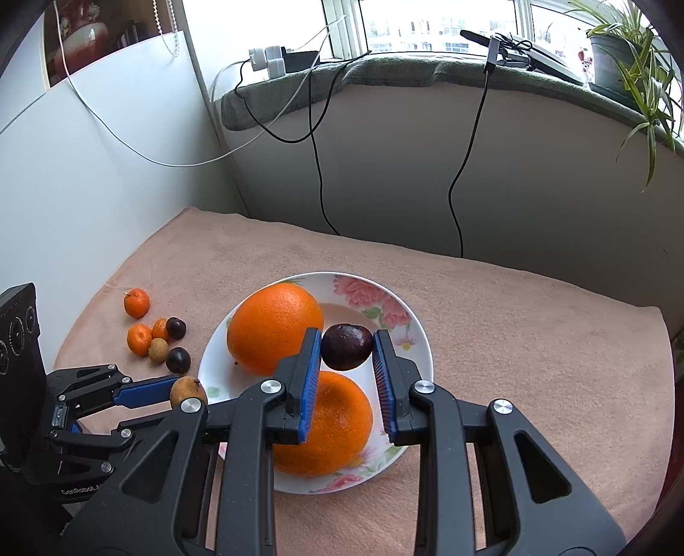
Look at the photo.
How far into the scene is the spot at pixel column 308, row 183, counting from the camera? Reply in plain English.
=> The camera sees the spot at pixel column 308, row 183 at a depth of 453 mm.
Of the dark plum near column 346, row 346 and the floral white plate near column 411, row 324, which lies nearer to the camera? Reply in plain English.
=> Between the dark plum near column 346, row 346 and the floral white plate near column 411, row 324, the one that comes first in depth is the dark plum.
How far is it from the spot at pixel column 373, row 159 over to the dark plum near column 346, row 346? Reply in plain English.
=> Taking depth into account, the spot at pixel column 373, row 159 and the dark plum near column 346, row 346 are 321 mm apart.
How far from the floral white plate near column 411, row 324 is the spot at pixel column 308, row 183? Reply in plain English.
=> The segment joining the spot at pixel column 308, row 183 and the floral white plate near column 411, row 324 has a length of 354 mm.
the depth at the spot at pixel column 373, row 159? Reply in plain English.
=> The range from the camera to the spot at pixel column 373, row 159 is 361 mm.
